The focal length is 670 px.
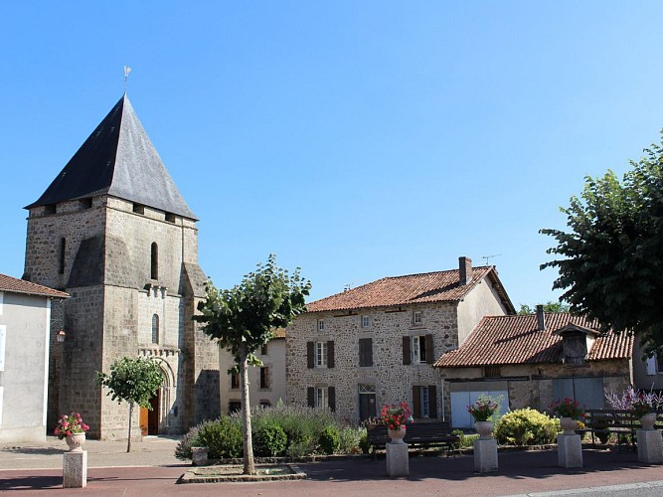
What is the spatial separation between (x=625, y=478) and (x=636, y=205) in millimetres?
6556

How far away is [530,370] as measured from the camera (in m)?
25.8

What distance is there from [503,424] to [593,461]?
397 cm

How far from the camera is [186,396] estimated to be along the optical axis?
3243cm

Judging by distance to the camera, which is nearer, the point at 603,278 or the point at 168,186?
the point at 603,278

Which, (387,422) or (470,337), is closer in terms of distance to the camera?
(387,422)

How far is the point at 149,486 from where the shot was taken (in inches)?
459

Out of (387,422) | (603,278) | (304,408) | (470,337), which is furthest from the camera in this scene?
(470,337)

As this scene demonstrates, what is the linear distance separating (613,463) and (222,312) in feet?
26.8

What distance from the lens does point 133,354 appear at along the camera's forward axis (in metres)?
29.3

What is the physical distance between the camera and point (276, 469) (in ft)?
43.8

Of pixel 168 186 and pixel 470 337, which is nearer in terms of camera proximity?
pixel 470 337

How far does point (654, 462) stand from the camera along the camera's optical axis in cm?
1301

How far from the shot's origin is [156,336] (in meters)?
31.6

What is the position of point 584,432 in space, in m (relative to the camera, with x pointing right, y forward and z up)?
(6.31, 16.72, -4.59)

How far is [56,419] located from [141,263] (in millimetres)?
7710

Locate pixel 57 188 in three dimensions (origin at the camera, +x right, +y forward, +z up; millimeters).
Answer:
(-13325, 32818, 2919)

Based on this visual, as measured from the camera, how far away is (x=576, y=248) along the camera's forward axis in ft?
49.7

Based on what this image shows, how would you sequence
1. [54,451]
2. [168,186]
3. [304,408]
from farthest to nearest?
[168,186] > [54,451] > [304,408]

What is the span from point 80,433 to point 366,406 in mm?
19200

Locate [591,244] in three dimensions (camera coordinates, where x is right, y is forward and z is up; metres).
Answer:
(5.79, 14.93, 0.10)

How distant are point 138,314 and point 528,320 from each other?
17.3m

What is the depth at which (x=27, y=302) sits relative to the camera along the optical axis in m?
24.5
